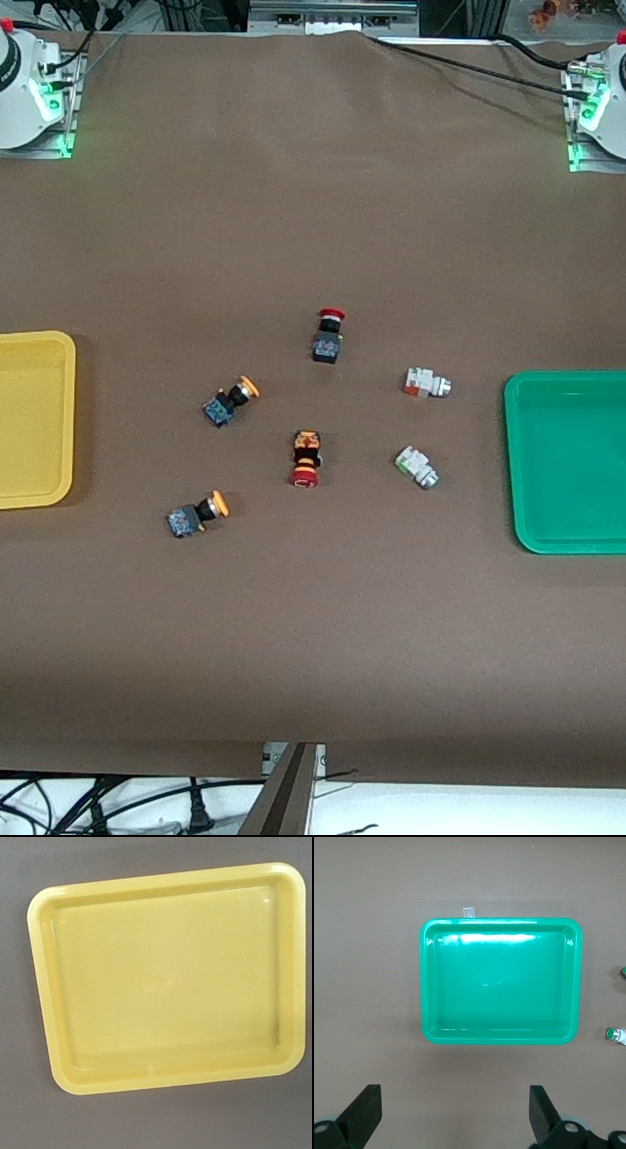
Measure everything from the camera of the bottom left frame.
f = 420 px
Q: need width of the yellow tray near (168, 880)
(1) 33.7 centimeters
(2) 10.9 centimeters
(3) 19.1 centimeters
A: (1) 33.7 centimeters
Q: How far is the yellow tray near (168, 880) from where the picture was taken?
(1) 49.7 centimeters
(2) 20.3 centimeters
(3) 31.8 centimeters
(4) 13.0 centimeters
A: (1) 49.7 centimeters
